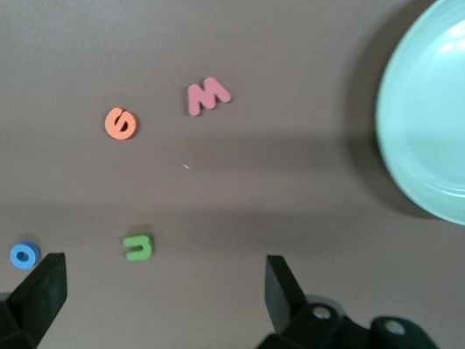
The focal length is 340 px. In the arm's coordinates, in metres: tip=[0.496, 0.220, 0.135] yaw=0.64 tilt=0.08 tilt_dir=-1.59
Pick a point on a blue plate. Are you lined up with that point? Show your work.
Blue plate: pixel (423, 96)
Going straight down, the gripper lands at: (185, 179)
Error right in the image ≈ 0.193 m
Error up in the image ≈ 0.072 m
Image right, in the arm's axes = (cos(yaw), sin(yaw)) = (cos(0.64), sin(0.64)) = (0.802, 0.597)
Image up, in the arm's axes = (-sin(yaw), cos(yaw)) = (-0.597, 0.802)
Move = error right * image right + error up * image up = 0.193 * (0.802, 0.597) + 0.072 * (-0.597, 0.802) = (0.112, 0.173) m
Goal = tip + move = (0.496, 0.220) + (0.112, 0.173) = (0.608, 0.393) m
Distance to move = sqrt(0.112^2 + 0.173^2) = 0.206 m
Lined up (within 0.02 m)? 0.206 >= 0.02, so no
